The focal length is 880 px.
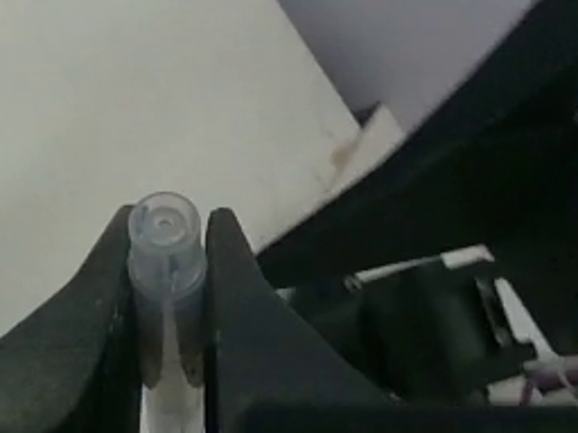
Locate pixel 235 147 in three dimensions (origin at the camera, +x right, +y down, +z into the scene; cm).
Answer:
(-3.7, -4.8, 60.5)

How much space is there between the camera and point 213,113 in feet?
1.953

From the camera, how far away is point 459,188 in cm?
21.0

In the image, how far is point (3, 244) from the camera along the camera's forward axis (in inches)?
17.05

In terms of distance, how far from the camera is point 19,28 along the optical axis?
482mm

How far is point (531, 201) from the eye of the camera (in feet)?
0.736

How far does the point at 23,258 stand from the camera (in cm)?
44.1

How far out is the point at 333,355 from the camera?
9.2 cm

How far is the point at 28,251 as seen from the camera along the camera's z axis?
44.5 cm

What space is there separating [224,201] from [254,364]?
0.491 m

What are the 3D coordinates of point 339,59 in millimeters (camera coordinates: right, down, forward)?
(45, -142, 793)

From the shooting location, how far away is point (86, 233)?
18.82 inches

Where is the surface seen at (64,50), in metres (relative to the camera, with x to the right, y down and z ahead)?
(-0.133, -0.098, 0.504)
